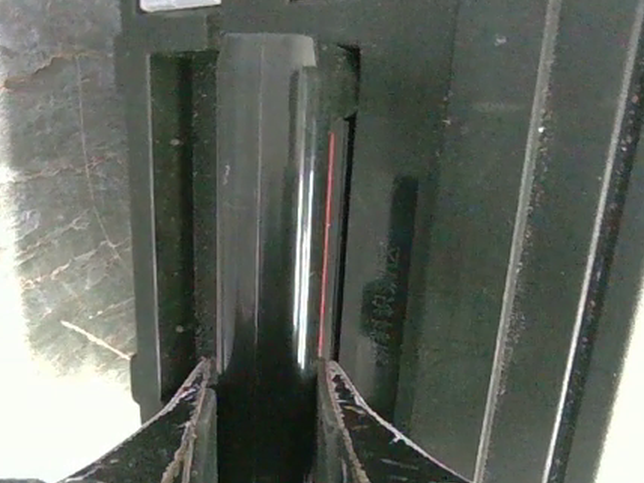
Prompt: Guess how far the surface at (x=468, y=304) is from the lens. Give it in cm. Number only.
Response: 17.1

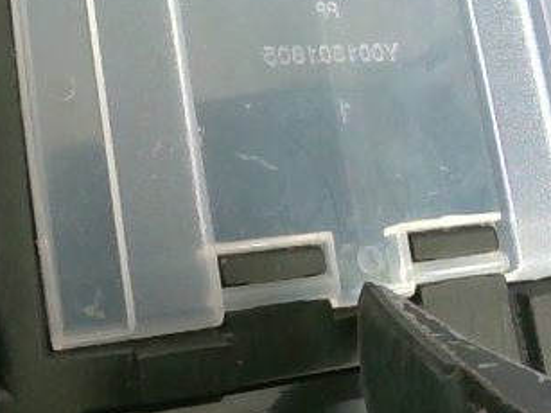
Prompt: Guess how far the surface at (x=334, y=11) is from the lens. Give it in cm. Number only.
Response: 15.9

